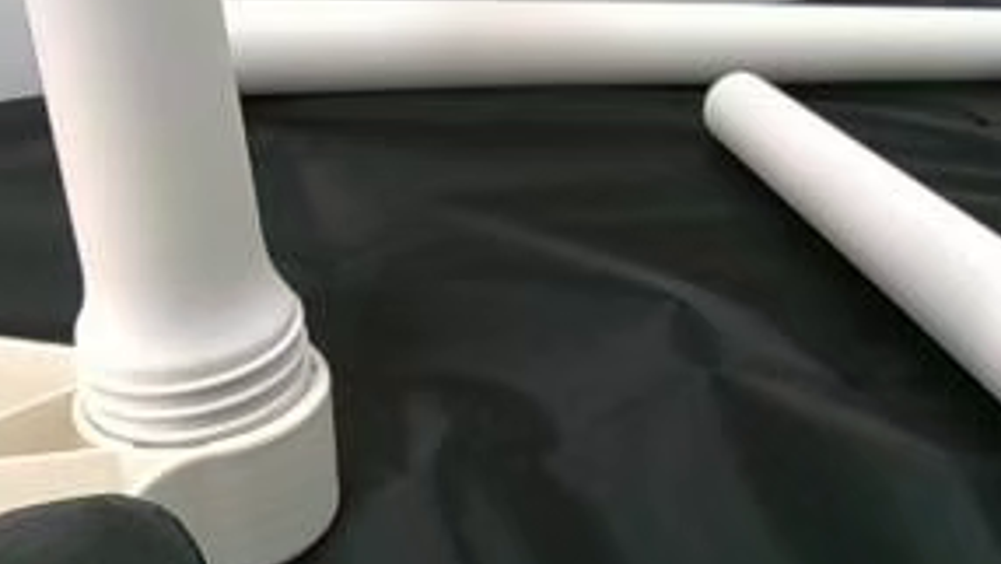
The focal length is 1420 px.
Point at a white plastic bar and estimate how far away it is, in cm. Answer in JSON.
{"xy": [190, 327], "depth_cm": 27.0}
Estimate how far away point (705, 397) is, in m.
0.350
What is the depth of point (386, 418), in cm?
34.2
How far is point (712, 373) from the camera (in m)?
0.360
